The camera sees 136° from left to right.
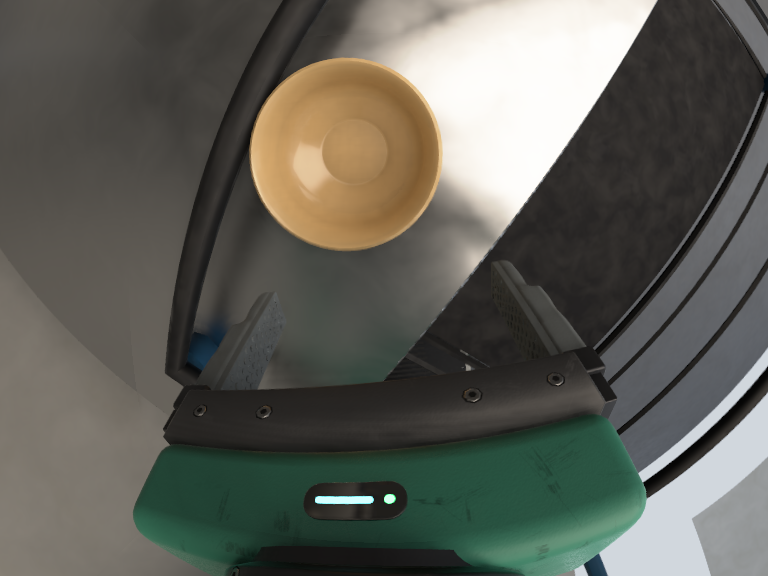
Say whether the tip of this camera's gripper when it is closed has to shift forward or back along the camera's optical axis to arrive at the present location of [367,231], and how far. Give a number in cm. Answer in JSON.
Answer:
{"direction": "forward", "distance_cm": 2.4}

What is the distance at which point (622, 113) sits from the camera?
1.148ft

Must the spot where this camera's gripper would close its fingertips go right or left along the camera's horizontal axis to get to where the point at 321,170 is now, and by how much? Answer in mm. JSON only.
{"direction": "left", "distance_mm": 41}

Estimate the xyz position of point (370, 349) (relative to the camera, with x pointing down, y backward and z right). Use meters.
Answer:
(0.052, -0.271, -0.011)

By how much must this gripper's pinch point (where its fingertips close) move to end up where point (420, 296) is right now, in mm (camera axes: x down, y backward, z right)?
(4, -78, 28)

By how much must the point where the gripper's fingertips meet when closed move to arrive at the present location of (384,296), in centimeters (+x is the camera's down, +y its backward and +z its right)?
(0.4, -8.2, 0.1)

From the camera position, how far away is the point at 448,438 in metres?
0.06

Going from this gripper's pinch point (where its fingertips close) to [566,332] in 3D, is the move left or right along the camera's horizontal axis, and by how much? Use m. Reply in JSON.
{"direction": "right", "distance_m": 0.063}

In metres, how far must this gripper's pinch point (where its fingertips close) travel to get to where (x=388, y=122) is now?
0.10

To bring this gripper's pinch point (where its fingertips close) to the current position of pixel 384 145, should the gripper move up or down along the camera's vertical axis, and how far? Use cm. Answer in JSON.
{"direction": "up", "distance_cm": 9.2}

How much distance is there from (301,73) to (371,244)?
0.338ft

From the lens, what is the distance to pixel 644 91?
323 millimetres

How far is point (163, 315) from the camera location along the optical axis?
0.959ft

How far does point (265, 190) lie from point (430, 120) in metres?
0.10

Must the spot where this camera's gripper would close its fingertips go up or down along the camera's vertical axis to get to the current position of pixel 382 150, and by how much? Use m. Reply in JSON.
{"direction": "up", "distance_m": 0.089}

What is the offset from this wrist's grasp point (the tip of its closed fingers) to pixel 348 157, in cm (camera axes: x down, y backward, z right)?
(-8.7, -3.1, -2.2)

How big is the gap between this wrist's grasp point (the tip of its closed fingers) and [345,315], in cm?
10.1

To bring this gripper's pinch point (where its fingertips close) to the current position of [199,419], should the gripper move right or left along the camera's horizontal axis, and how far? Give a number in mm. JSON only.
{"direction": "left", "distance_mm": 49}

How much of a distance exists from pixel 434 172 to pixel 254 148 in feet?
0.33

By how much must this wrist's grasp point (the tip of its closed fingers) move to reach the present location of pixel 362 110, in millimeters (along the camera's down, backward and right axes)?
(-112, -14, -13)
